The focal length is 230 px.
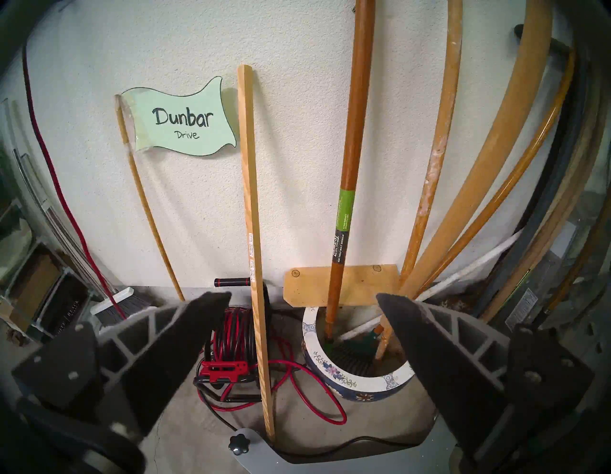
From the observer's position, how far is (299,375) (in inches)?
32.44

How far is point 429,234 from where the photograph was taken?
0.68 metres

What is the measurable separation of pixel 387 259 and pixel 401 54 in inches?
22.79

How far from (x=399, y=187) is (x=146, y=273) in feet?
2.96

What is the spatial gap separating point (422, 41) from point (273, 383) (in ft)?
3.46

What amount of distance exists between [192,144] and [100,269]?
2.412 ft

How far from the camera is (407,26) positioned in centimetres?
33.6

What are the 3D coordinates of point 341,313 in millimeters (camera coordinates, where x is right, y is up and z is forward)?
(130, -267, 804)

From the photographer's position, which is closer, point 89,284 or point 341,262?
point 341,262

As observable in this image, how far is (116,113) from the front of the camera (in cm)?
40.3

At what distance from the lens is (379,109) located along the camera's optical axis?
0.44m

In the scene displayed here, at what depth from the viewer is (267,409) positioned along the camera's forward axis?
0.60 meters

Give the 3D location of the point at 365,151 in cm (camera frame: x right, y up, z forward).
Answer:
(13.6, 19.3, 50.3)

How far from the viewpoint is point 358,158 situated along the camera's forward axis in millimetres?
415

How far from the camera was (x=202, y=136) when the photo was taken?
0.46m

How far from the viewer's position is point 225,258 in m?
0.74

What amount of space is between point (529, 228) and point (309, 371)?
0.69m

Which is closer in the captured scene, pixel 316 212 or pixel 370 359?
pixel 316 212

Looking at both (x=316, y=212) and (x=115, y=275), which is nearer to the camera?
(x=316, y=212)

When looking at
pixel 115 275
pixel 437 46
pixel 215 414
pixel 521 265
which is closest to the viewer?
pixel 437 46

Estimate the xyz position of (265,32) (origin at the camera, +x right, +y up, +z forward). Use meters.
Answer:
(-0.068, 0.357, 0.350)

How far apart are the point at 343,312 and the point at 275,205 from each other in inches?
17.94

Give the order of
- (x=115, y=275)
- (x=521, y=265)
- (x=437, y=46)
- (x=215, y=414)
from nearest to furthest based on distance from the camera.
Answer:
(x=437, y=46), (x=521, y=265), (x=215, y=414), (x=115, y=275)
